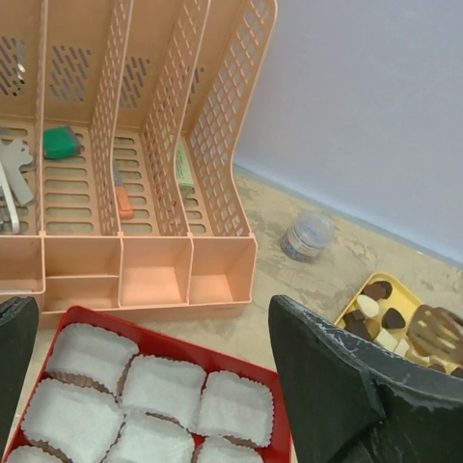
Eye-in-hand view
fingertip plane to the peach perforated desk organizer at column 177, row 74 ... 41 centimeters
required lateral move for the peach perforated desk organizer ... Right
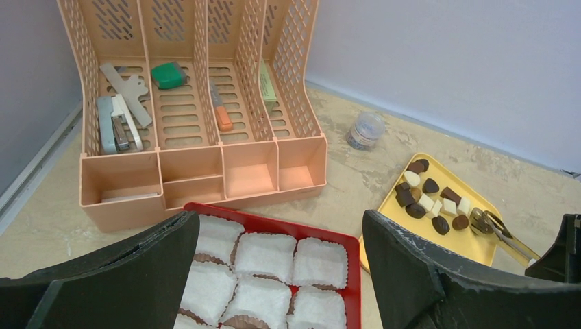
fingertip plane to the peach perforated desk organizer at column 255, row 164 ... 24 centimeters
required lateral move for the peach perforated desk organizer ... Left
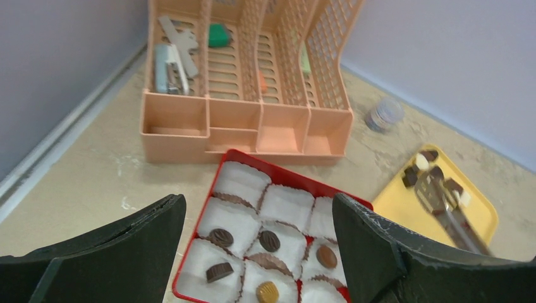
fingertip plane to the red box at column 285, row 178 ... 18 centimeters
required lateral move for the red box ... Right
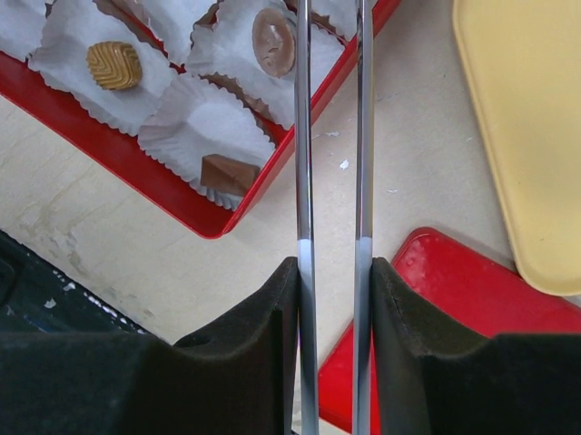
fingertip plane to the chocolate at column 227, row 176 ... 11 centimeters
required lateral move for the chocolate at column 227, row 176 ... Left
